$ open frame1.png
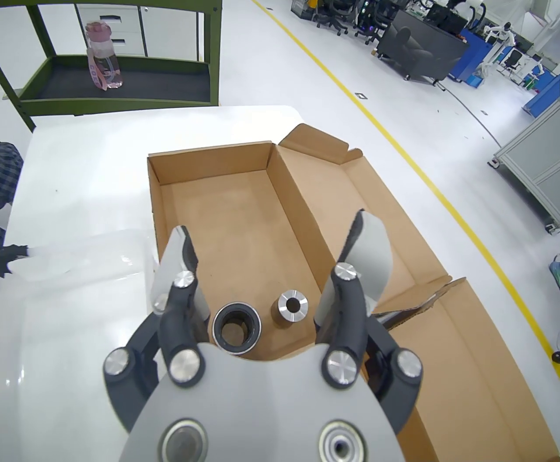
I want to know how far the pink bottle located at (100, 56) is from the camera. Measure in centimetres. 68.2 centimeters
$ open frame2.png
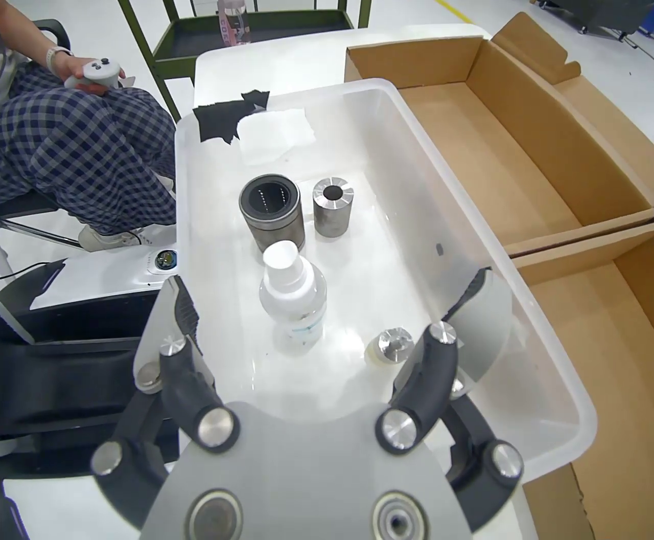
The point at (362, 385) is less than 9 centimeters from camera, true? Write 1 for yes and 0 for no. 0
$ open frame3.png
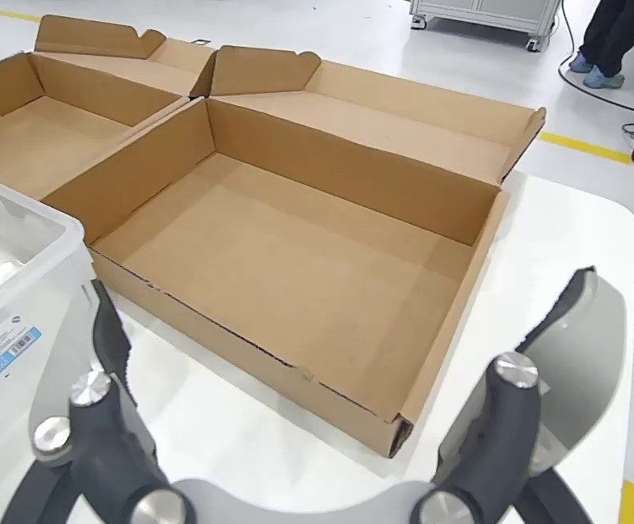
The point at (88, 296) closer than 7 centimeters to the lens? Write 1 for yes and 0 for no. 0
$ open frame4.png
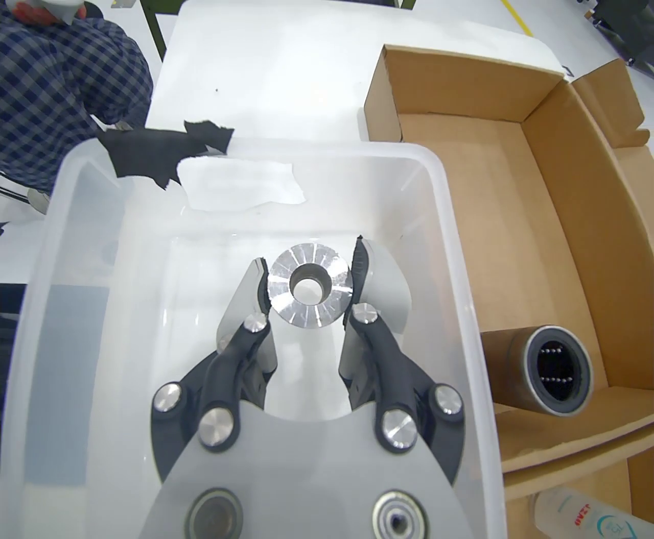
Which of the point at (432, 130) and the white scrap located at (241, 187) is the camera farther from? The point at (432, 130)
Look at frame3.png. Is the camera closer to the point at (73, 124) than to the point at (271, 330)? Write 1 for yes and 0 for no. 0
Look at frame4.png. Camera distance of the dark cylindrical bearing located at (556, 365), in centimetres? 14.0 centimeters
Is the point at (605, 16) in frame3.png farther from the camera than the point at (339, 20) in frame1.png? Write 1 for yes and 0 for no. 0
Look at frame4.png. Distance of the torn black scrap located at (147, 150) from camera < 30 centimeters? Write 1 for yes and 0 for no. 1
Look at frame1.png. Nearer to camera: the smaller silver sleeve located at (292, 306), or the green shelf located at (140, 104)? The smaller silver sleeve
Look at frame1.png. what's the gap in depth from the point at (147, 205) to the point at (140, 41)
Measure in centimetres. 101.3 centimeters
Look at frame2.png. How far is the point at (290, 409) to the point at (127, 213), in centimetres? 59.6 centimeters
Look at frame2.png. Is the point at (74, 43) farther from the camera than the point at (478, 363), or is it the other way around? The point at (74, 43)
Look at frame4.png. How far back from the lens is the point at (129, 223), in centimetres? 16.2 centimeters
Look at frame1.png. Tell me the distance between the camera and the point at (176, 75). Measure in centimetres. 86.7 centimeters
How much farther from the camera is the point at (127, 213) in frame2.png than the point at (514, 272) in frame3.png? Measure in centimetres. 21.8 centimeters
